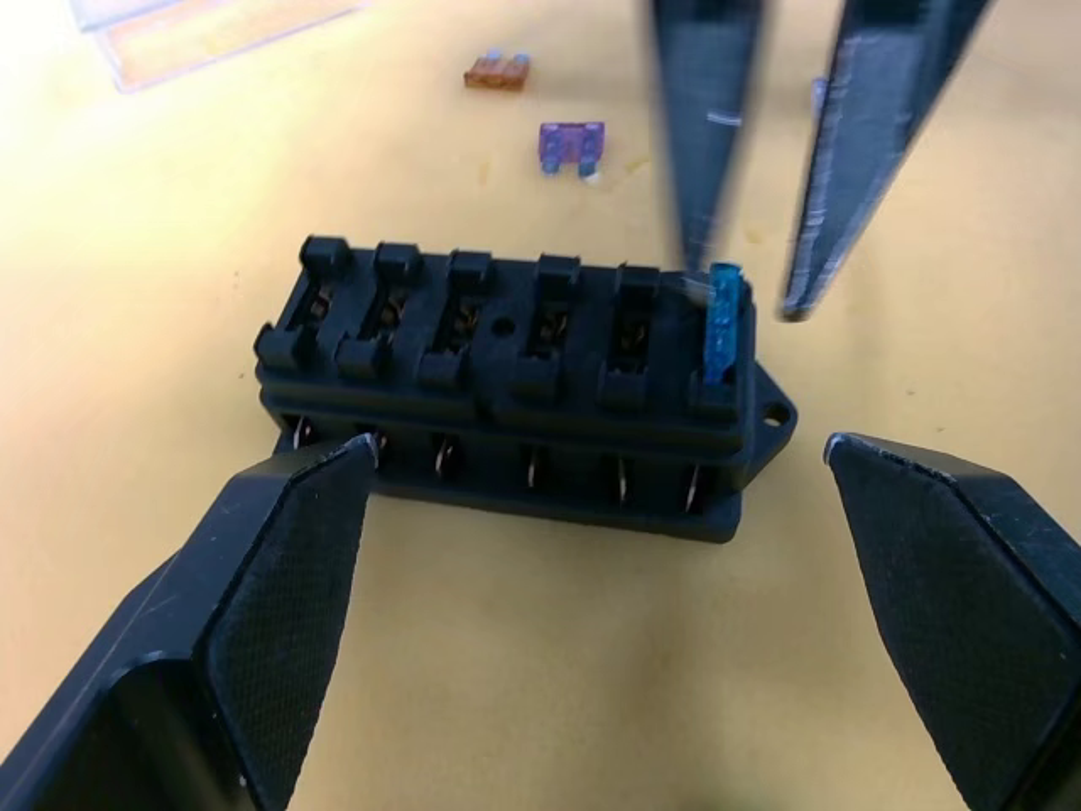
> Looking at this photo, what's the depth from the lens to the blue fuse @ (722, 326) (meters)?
0.110 meters
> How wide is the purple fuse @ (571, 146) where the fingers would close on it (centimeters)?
1.2 centimeters
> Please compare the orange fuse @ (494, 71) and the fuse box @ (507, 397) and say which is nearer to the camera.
the fuse box
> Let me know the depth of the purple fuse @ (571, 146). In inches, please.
7.4 inches
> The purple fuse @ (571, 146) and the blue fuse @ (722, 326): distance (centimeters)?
9.9 centimeters
